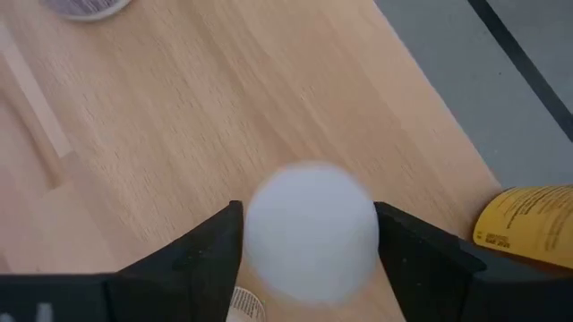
**What depth does the camera see pixel column 463, row 235 at?
Options: 0.240 metres | 0.104 metres | 0.158 metres | 0.068 metres**
0.158 metres

**Give me the range from the camera to pixel column 305, row 19.
Options: 0.039 metres | 0.082 metres | 0.019 metres | 0.171 metres**
0.171 metres

**Please tell me the depth of pixel column 119, row 101 as seen from the camera.
Options: 0.058 metres | 0.165 metres | 0.098 metres | 0.034 metres**
0.165 metres

**Compute the depth of pixel column 414, row 263 in camera coordinates.
Options: 0.153 metres | 0.040 metres | 0.020 metres | 0.078 metres**
0.078 metres

